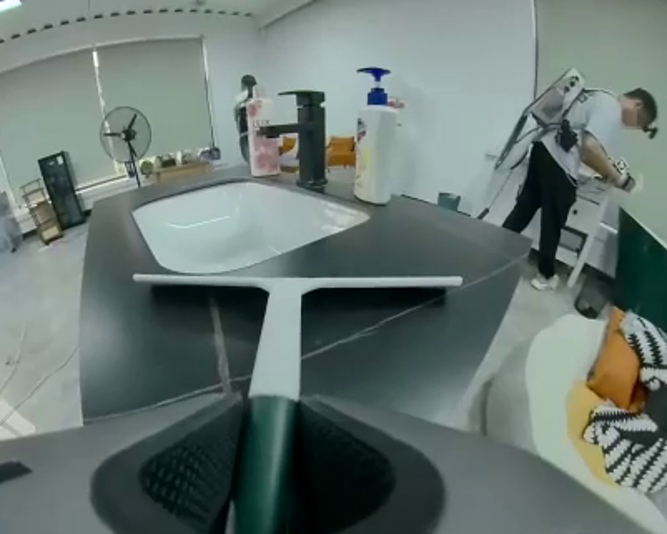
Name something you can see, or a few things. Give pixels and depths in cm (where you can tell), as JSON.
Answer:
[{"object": "green handle", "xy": [255, 519]}, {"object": "black tap", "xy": [306, 137], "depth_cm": 45.7}, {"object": "blade", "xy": [300, 283]}]

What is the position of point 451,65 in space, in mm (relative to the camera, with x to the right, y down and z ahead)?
(1252, -1942, 2061)

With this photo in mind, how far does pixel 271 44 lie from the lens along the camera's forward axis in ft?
10.71

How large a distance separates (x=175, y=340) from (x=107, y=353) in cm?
5.2

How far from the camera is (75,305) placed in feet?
3.60

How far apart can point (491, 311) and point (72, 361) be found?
1.56 metres

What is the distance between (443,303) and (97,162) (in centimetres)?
461.8

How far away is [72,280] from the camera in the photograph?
1303 millimetres

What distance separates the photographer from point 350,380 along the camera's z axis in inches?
5.43

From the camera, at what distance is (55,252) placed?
1.67 m

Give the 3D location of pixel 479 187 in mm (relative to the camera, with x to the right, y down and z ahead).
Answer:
(1260, -666, 2023)

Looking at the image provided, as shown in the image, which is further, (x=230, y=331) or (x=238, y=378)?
(x=230, y=331)

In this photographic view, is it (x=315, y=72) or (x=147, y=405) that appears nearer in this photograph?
(x=147, y=405)

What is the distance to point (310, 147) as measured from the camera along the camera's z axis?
46.7 centimetres

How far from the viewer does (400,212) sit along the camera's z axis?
0.37m

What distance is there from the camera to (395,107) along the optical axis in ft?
7.81

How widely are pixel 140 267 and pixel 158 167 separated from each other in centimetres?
417.2
